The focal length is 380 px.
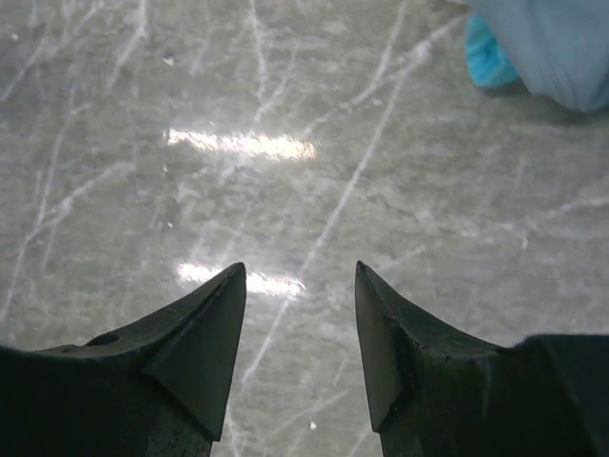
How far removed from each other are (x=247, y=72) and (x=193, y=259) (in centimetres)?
18.7

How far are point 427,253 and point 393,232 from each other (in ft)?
0.116

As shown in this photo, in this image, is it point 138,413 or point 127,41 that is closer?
point 138,413

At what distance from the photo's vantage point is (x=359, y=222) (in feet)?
1.122

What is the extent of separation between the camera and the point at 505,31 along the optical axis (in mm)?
229

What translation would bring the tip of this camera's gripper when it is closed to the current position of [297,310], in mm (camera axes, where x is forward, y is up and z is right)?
(212, -63, -9)

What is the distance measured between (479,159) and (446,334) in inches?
10.90

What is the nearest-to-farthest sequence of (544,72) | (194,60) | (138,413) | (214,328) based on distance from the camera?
(138,413) → (214,328) → (544,72) → (194,60)

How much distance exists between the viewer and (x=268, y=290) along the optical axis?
0.364m

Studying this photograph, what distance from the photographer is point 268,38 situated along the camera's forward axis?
33.9 centimetres

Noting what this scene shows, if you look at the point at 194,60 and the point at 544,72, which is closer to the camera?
the point at 544,72

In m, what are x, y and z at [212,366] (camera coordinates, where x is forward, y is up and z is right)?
(0.102, -0.038, -0.027)

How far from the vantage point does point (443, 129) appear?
12.64 inches

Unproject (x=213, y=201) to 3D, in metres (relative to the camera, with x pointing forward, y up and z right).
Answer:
(0.364, 0.024, -0.096)

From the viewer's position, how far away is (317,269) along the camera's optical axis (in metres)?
0.353

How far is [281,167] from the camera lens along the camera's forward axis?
0.349 metres

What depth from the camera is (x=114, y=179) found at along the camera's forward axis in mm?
380

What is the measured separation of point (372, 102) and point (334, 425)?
30.9cm

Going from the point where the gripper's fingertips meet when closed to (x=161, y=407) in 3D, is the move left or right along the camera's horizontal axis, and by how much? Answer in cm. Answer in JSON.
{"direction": "left", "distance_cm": 2.3}

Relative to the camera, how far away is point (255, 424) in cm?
38.1

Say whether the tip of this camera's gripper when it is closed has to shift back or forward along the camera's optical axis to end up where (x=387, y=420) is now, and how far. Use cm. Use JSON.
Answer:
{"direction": "back", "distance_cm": 6.5}

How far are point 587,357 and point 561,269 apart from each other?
0.341m

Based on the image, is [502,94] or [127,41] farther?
[127,41]

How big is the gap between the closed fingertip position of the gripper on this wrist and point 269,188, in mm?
214

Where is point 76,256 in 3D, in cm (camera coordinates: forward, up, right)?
(39.8, -3.2, -25.2)

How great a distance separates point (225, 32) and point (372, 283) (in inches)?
12.48

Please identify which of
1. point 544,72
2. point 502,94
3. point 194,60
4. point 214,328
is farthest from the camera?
point 194,60
